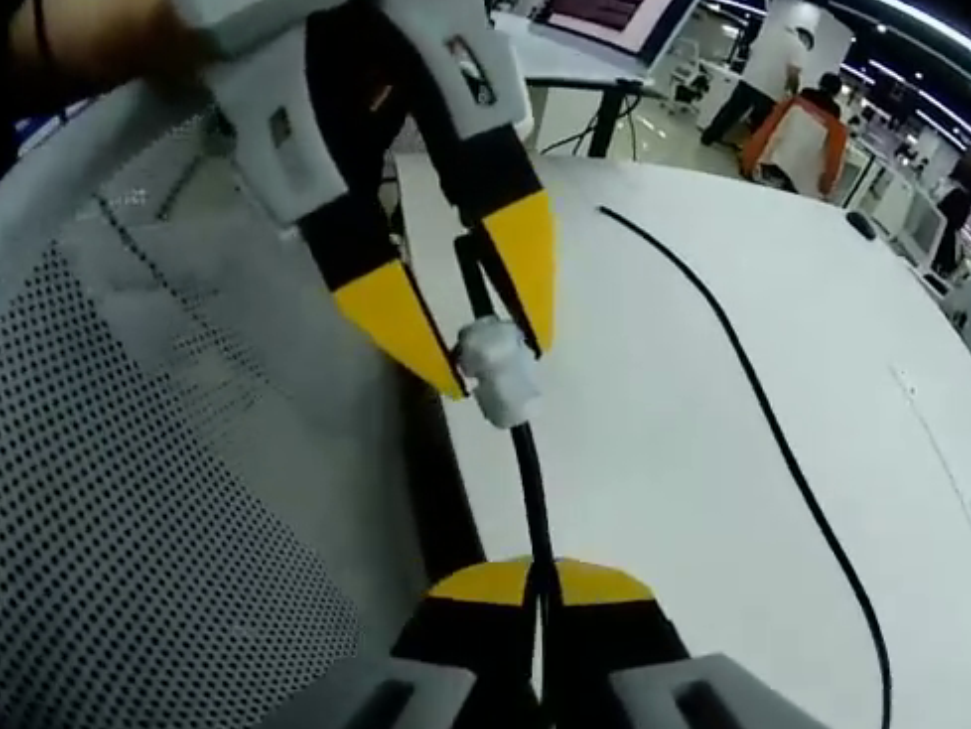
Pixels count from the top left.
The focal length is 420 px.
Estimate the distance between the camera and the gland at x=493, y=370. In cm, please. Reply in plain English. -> 11.8 cm or so.
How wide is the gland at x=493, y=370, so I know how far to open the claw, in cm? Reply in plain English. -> About 2.2 cm across.
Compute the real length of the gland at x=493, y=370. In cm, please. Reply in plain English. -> 3.3 cm or so.
